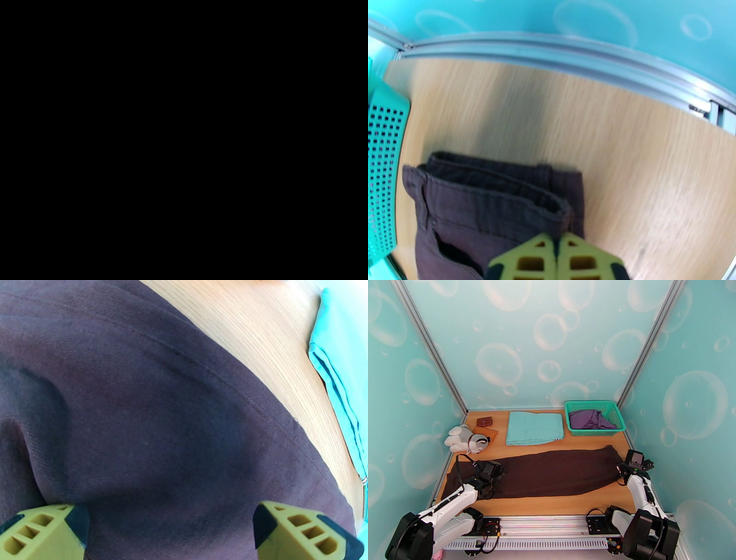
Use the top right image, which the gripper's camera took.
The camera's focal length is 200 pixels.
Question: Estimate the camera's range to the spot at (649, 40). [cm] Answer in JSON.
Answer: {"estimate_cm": 15.9}

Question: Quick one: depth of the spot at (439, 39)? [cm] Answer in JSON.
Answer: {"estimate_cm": 28.8}

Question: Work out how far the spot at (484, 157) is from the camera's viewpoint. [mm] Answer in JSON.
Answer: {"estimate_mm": 169}

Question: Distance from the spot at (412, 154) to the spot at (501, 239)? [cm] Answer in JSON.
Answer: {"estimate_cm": 19.1}

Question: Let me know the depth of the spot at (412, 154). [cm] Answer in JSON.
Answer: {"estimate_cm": 20.7}

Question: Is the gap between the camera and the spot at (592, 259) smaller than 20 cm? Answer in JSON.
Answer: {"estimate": true}

